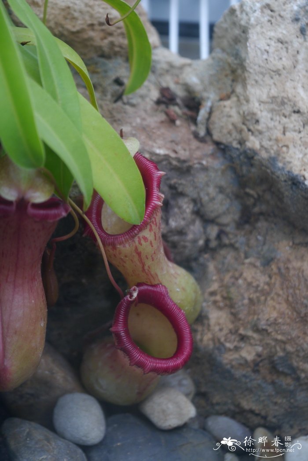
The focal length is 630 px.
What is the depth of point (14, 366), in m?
0.410
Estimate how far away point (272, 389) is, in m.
0.516
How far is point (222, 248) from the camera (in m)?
0.569
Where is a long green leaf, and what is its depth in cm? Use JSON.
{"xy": [112, 166], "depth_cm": 41.4}
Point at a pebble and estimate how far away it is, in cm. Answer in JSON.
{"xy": [167, 408], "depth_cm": 50.2}
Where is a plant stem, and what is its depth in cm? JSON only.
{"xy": [99, 246], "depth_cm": 44.8}
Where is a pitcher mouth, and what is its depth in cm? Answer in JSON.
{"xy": [150, 204], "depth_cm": 44.3}
